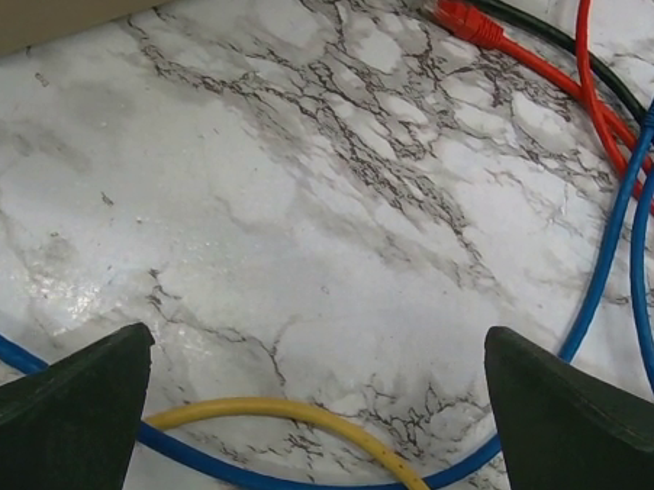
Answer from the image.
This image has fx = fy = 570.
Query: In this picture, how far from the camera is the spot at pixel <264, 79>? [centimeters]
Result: 24.9 centimeters.
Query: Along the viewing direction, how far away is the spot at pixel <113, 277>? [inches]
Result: 8.3 inches.
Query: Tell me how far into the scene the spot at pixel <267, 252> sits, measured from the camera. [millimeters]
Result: 228 millimeters.
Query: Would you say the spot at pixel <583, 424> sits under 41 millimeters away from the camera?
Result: No.
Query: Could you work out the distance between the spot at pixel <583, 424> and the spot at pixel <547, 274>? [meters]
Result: 0.186 meters.
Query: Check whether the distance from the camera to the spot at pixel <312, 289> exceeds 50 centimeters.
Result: No.
